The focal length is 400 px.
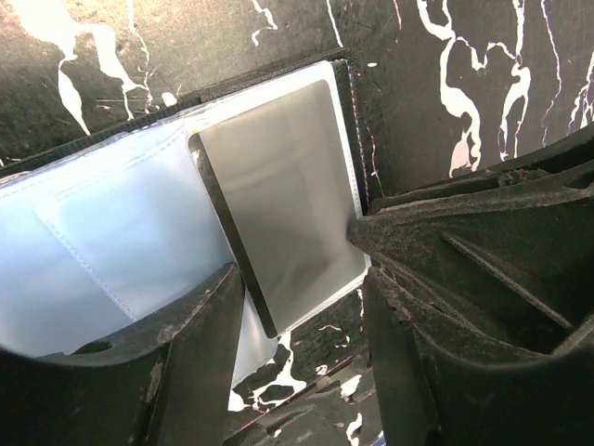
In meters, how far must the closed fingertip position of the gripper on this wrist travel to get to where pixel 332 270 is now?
0.020

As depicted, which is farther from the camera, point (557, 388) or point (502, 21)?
point (502, 21)

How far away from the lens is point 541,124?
0.223m

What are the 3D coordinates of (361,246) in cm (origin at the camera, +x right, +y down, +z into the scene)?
(2.5, 0.9, 15.7)

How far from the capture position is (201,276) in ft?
0.449

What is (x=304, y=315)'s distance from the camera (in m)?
0.164

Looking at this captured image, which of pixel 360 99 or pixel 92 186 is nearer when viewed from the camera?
pixel 92 186

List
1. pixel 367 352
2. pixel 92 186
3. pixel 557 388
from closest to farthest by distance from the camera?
pixel 557 388 → pixel 92 186 → pixel 367 352

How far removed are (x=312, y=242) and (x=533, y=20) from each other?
0.520ft

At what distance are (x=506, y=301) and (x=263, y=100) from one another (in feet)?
0.346

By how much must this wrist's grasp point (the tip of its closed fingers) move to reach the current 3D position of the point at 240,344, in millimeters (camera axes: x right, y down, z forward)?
(-24, 29, 9)

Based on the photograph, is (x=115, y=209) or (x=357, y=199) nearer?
(x=115, y=209)

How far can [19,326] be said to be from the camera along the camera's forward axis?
11.2cm

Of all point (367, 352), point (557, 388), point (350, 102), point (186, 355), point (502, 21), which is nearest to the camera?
point (557, 388)

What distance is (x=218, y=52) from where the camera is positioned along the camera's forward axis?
0.129 metres

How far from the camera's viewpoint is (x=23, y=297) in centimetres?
11.1

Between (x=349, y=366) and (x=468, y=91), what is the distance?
0.149 m

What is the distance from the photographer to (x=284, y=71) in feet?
0.461

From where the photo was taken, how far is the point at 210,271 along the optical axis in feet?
0.451

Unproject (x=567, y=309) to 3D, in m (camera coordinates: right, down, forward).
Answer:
(0.084, 0.027, 0.120)

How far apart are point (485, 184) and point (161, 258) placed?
0.115m

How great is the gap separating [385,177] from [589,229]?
0.083 meters

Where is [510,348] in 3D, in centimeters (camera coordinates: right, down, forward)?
(4.1, 2.4, 7.4)

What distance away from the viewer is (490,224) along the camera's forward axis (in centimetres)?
12.8

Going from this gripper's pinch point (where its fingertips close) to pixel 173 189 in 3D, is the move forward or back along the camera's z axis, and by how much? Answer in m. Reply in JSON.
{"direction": "back", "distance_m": 0.026}

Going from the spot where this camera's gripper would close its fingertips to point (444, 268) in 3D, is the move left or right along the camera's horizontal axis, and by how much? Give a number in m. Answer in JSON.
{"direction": "right", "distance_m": 0.051}

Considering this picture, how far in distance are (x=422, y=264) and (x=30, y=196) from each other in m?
0.126
